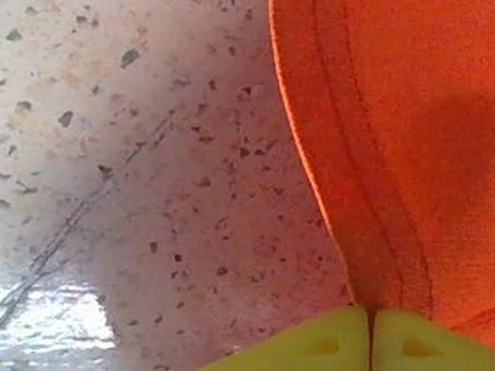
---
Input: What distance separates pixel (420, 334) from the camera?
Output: 0.082 m
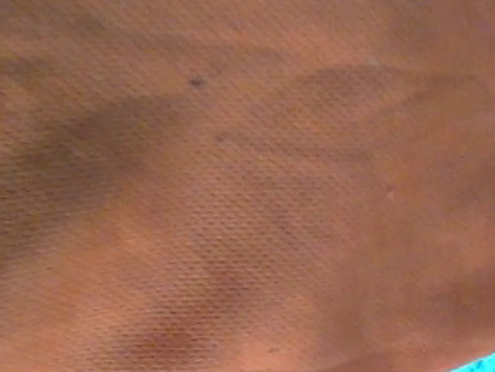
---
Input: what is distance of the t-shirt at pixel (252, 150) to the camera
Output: 0.143 m
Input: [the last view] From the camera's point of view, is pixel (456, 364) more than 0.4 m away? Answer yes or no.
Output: no
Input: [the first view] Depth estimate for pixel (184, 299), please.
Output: 0.184 m
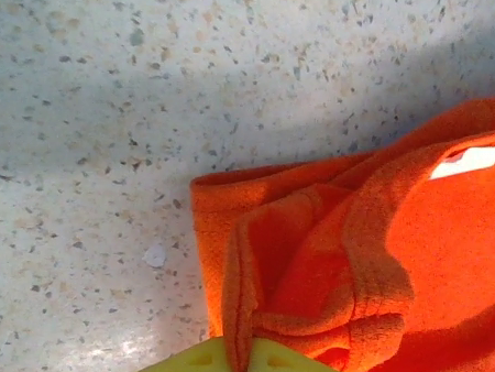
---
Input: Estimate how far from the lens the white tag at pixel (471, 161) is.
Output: 0.145 m
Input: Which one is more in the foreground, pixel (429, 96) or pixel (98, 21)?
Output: pixel (98, 21)
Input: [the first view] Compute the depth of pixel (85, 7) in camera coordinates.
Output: 0.149 m
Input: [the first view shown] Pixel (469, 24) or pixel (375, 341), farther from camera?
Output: pixel (469, 24)
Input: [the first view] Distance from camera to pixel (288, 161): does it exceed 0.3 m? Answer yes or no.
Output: no
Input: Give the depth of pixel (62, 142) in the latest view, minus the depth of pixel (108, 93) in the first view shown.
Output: -0.027 m
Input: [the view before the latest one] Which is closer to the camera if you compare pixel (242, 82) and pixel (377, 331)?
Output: pixel (242, 82)
